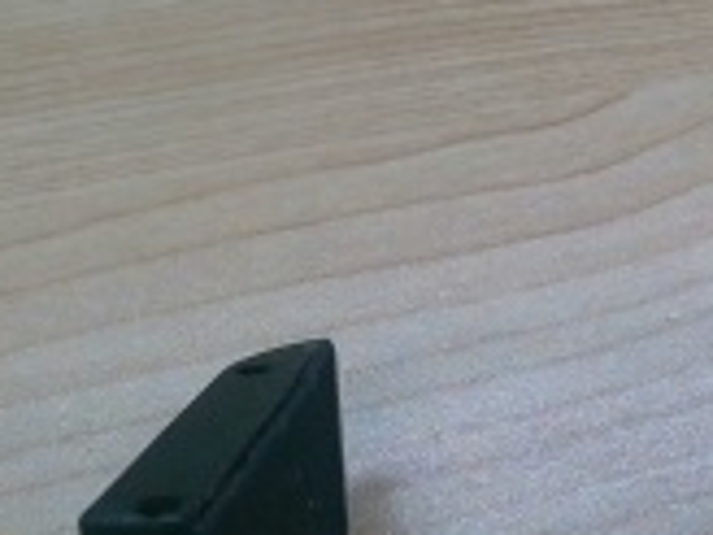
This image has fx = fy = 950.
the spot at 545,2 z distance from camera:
150 millimetres
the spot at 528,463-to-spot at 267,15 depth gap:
49 millimetres
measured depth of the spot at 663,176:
128 millimetres
